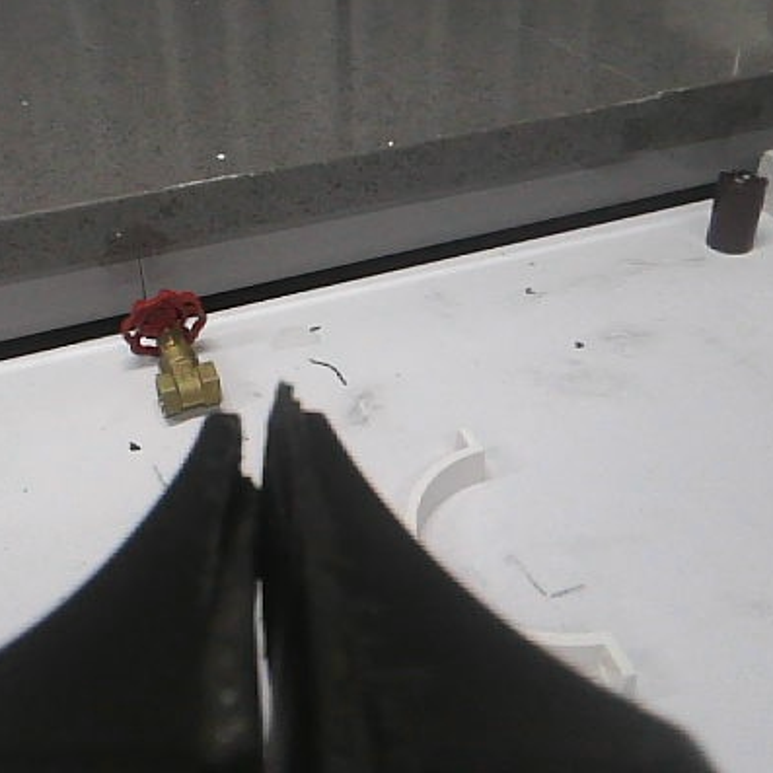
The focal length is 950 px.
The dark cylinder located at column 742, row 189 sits 25.2in from the camera.
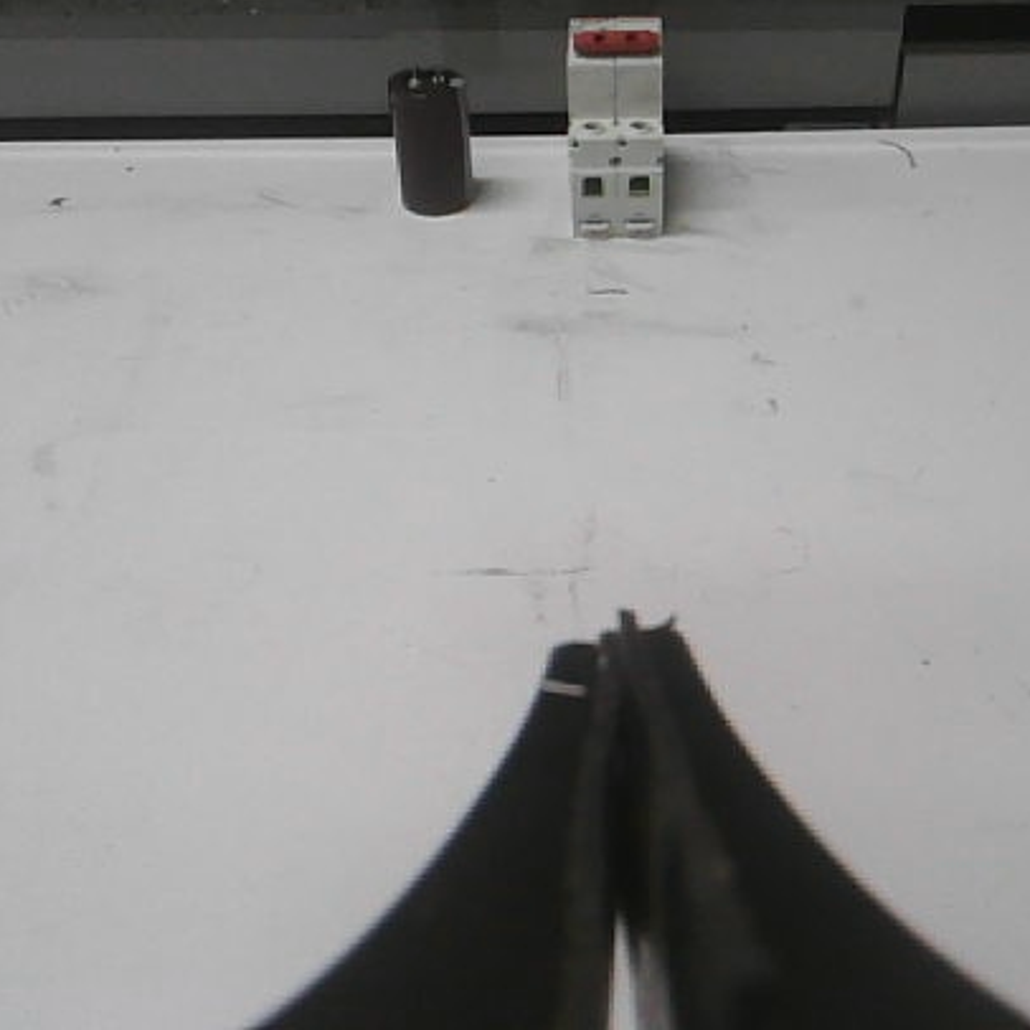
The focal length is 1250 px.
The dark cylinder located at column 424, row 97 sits 18.7in from the camera.
